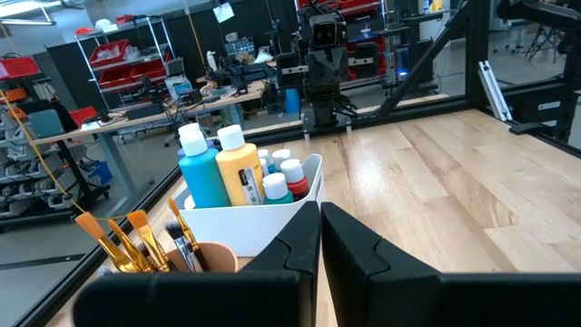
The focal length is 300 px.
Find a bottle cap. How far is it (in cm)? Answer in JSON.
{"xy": [231, 136], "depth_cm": 33.0}
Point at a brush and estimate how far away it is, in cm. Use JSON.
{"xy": [85, 219], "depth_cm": 17.7}
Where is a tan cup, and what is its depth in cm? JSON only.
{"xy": [221, 258], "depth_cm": 20.7}
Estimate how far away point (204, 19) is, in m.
4.418
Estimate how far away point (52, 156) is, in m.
2.457
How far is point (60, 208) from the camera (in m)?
2.547
